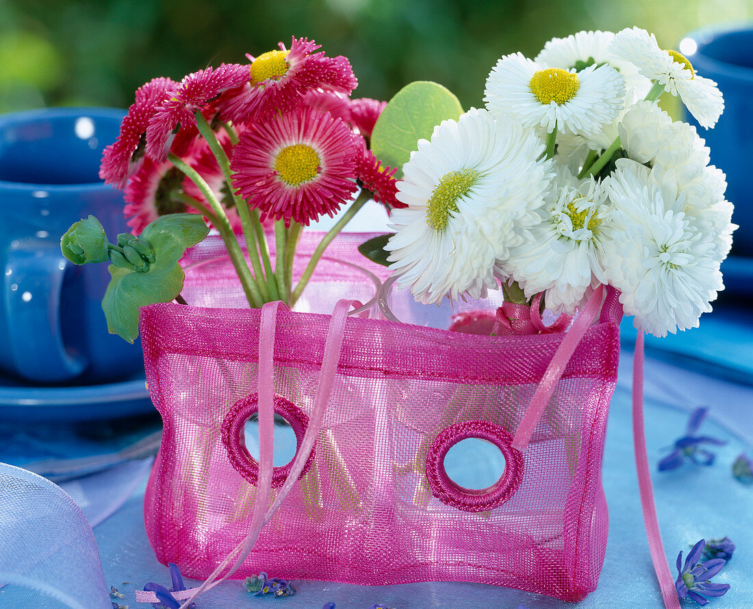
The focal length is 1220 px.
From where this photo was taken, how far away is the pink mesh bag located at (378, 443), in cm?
39.7cm
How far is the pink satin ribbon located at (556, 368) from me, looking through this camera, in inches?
14.8in
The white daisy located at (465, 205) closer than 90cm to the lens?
Yep
